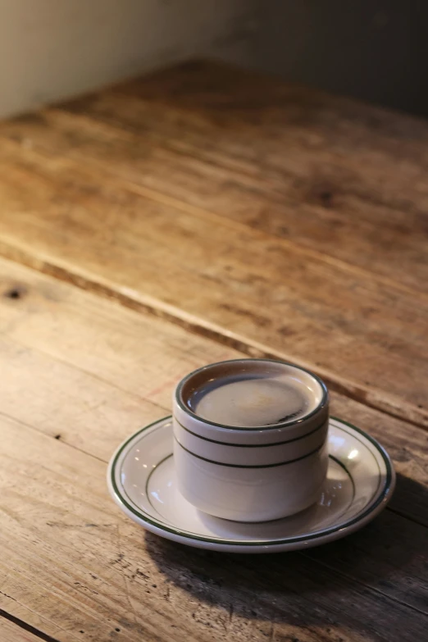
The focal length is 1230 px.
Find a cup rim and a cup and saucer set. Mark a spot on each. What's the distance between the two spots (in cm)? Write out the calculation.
Cup rim: at (256, 427), depth ≈ 59.4 cm
Cup and saucer set: at (250, 462), depth ≈ 60.0 cm
Difference in the image plane ≈ 1.8 cm
Depth difference = 60.0 − 59.4 = 0.6 cm
Distance = √(difference in the image plane² + depth difference²) = √(1.8² + 0.6²) = 1.9 cm
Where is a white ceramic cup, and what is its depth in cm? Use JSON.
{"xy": [252, 451], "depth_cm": 59.7}
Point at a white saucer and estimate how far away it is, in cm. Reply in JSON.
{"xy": [294, 532], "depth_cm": 61.5}
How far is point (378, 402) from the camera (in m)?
0.776
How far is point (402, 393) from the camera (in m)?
0.788
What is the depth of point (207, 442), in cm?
60.3
